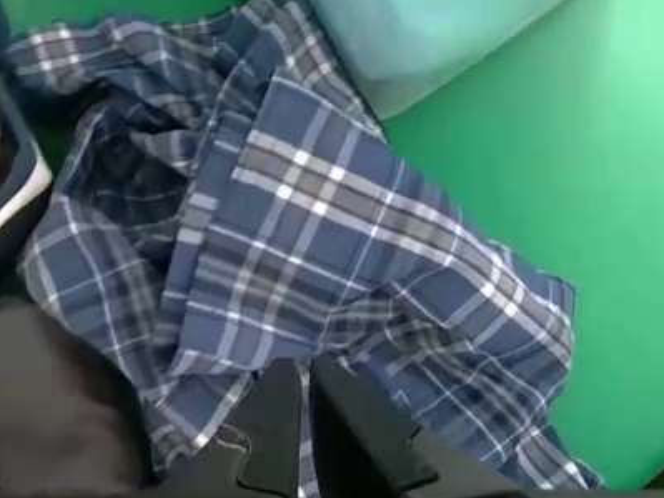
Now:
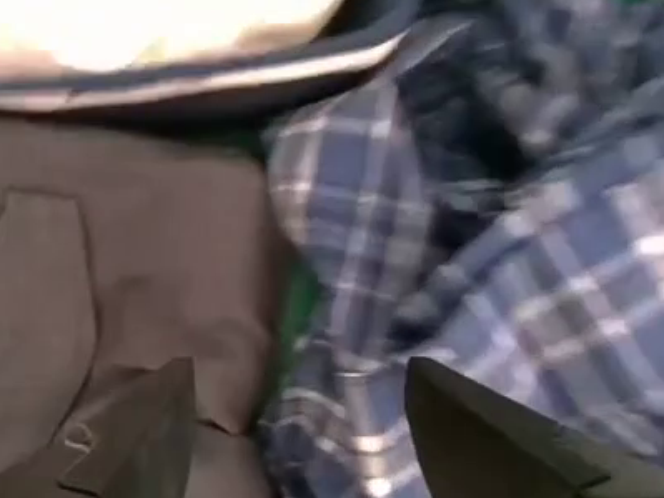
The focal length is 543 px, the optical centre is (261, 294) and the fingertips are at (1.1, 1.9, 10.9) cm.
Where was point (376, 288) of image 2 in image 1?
[139, 334]
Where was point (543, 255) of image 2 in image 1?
[221, 244]
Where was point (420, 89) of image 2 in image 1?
[113, 167]
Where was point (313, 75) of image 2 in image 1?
[2, 225]
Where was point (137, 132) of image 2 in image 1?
out of view
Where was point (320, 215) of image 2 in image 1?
[74, 309]
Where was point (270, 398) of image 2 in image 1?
[150, 449]
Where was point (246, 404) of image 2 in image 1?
[130, 466]
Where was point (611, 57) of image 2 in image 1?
[196, 79]
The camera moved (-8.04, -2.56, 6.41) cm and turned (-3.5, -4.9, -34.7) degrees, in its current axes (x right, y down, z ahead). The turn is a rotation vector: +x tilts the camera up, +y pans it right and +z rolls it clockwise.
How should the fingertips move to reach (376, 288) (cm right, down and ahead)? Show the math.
Same point in image 1: (139, 334)
Lens distortion: small
Without the rotation = (139, 334) rotated by (3.5, 4.9, 34.7) degrees = (193, 240)
Disparity in x = 193 − 376 = -183 px
Pixels from centre = 193 − 261 = -68 px
Depth = (focal length × move right − pixels from centre × move ahead) / disparity = (543 × (-8.04) − (-68) × 6.41) / (-183) = (-4365.72 − (-435.88)) / (-183) = -3929.84 / (-183) = 21.5 cm
Right of the camera = (x − centre x) × depth / focal length = (376 − 261) × 21.5 / 543 = 4.6 cm
Down from the camera = (y − centre y) × depth / focal length = (288 − 294) × 21.5 / 543 = -0.2 cm
From the fingertips = (right, down, depth) − fingertips = (4.6, -0.2, 21.5) − (1.1, 1.9, 10.9) = (3.5, -2.1, 10.6) cm
Between the fingers? no
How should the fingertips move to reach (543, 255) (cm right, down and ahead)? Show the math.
Same point in image 1: (221, 244)
Lens distortion: small
Without the rotation = (221, 244) rotated by (3.5, 4.9, 34.7) degrees = (310, 212)
Disparity in x = 310 − 543 = -233 px
Pixels from centre = 310 − 261 = 49 px
Depth = (focal length × move right − pixels from centre × move ahead) / disparity = (543 × (-8.04) − 49 × 6.41) / (-233) = (-4365.72 − 314.09) / (-233) = -4679.81 / (-233) = 20.1 cm
Right of the camera = (x − centre x) × depth / focal length = (543 − 261) × 20.1 / 543 = 10.4 cm
Down from the camera = (y − centre y) × depth / focal length = (255 − 294) × 20.1 / 543 = -1.4 cm
From the fingertips = (right, down, depth) − fingertips = (10.4, -1.4, 20.1) − (1.1, 1.9, 10.9) = (9.3, -3.3, 9.2) cm
Between the fingers? no
